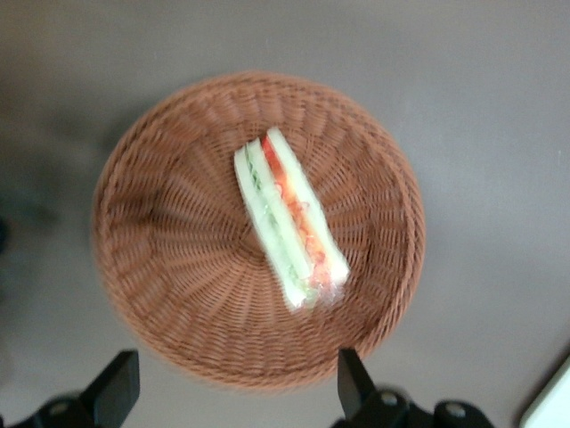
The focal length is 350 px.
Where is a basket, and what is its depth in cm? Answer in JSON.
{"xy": [189, 280], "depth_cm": 34.7}
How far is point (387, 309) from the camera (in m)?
0.32
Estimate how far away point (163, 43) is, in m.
0.32
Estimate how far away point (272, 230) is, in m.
0.26
